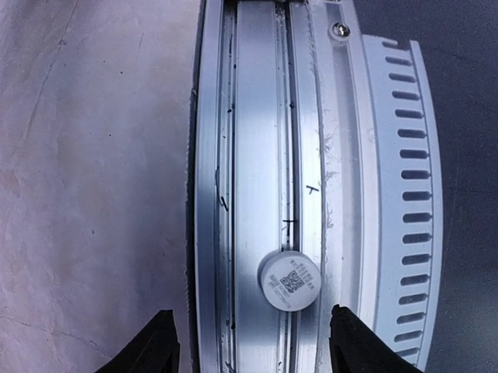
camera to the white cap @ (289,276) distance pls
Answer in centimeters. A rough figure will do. Roughly 11 centimeters.
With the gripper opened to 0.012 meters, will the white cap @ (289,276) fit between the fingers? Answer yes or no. no
